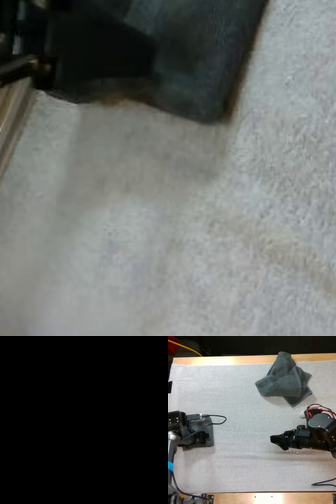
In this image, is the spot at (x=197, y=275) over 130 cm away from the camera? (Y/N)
N

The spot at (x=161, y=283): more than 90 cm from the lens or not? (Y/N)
N

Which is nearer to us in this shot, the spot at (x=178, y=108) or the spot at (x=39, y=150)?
spot at (x=178, y=108)

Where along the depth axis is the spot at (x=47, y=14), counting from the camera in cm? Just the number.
45.2

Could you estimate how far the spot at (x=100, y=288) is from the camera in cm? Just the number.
59.9

